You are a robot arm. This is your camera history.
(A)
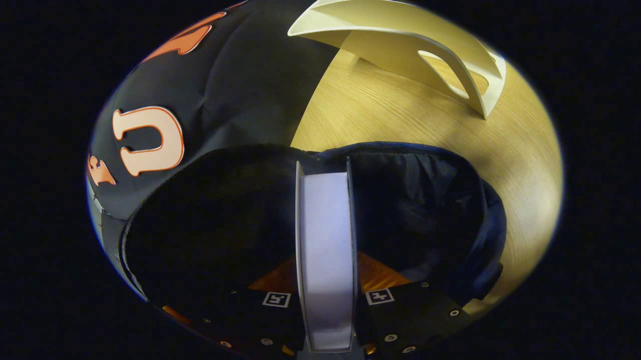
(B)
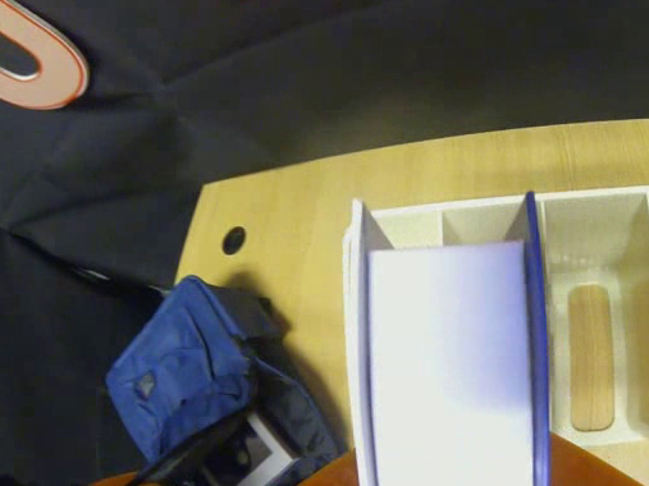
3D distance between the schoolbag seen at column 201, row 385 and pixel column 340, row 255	11.2 in
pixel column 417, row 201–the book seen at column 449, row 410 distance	20.0 in
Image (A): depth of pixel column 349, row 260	3.8 in
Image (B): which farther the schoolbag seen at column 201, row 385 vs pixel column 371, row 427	the schoolbag seen at column 201, row 385
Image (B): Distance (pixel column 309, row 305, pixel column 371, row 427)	20.0 in
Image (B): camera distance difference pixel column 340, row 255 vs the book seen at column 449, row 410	20.3 in
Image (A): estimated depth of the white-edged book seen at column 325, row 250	3.9 in
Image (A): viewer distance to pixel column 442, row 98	5.6 in
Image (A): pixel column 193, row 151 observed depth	14.7 in
